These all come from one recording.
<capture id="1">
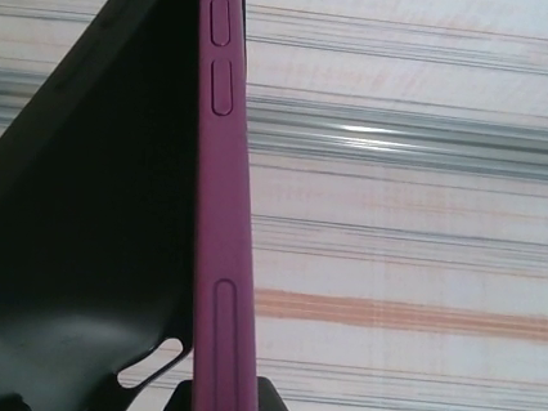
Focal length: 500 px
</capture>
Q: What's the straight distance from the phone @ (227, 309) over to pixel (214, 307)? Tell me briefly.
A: Somewhere around 0.2 cm.
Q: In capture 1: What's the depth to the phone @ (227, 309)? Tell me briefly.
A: The depth is 6.7 cm.
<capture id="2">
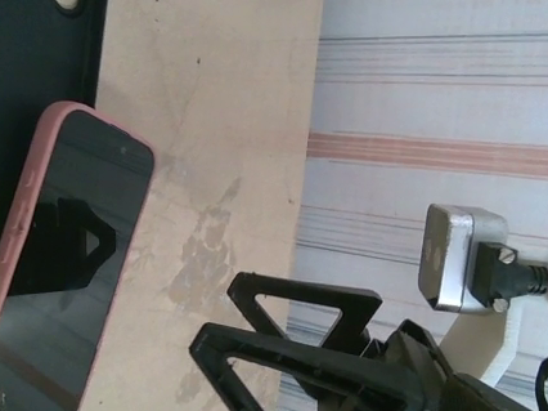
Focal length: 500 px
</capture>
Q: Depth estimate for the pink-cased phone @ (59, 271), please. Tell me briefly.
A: Close to 20.5 cm.
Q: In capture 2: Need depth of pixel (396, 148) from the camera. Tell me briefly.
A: The camera is 56.8 cm from pixel (396, 148).
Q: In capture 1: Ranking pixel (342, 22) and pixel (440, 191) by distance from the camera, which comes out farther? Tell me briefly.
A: Pixel (440, 191) sits farther back.
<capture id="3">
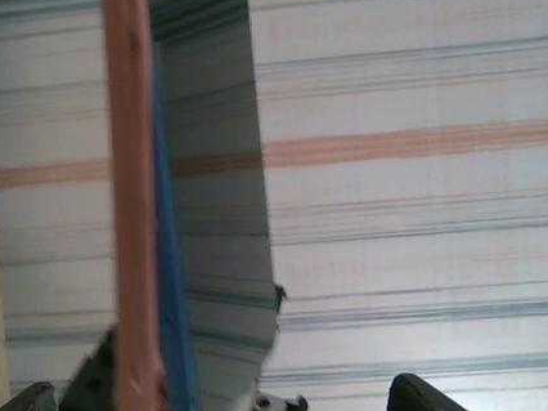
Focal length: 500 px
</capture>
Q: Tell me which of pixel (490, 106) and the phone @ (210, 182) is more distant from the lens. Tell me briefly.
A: Probably pixel (490, 106).
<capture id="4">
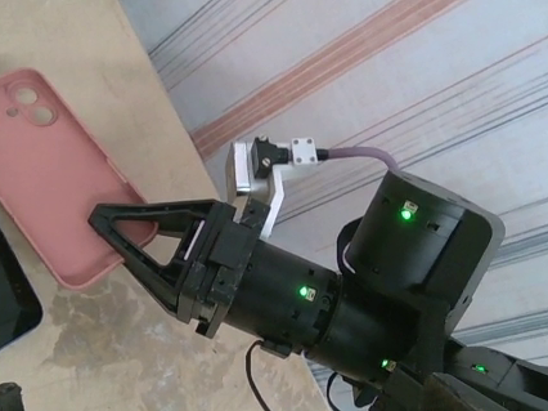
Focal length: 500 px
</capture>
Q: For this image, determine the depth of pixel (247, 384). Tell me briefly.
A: About 43.1 cm.
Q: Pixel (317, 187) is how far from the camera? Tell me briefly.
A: The depth is 53.1 cm.
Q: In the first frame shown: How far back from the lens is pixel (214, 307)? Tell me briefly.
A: About 6.7 cm.
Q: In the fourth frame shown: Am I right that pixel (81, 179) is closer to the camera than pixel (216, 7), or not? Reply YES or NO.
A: YES
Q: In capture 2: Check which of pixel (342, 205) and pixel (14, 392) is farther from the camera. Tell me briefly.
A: I think pixel (342, 205).
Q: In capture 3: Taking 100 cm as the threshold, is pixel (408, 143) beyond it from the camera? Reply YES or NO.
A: NO
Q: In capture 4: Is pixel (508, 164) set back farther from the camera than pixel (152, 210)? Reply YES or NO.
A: YES
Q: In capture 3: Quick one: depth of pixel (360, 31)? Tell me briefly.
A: About 68.2 cm.
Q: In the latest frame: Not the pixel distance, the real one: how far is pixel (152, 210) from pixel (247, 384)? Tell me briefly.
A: Best guess: 20.3 cm.
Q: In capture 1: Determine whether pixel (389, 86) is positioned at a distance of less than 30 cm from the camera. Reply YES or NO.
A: NO
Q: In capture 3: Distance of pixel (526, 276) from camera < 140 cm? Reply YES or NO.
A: YES
